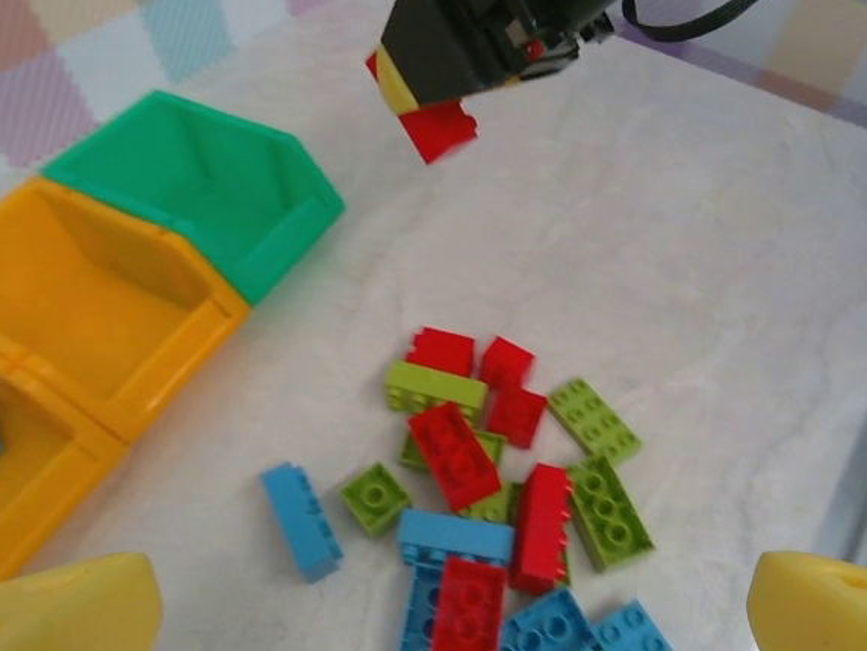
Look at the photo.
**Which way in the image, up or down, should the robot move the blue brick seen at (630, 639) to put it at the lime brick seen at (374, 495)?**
up

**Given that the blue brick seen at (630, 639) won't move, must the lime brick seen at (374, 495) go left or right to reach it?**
right

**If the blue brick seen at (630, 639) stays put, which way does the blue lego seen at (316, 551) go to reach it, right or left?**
right

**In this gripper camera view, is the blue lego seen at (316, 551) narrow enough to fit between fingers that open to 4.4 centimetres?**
Yes.

